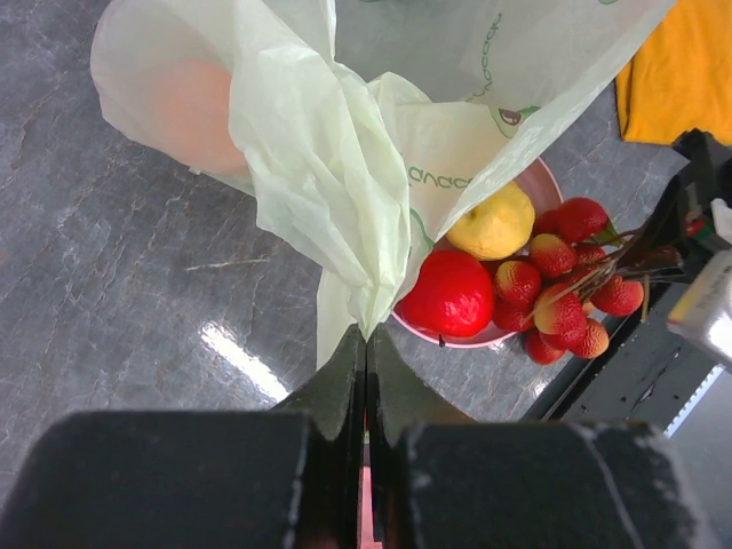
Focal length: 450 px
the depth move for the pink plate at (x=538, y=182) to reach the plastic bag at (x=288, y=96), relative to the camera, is closer
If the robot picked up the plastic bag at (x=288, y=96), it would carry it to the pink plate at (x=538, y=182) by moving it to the right in the frame.
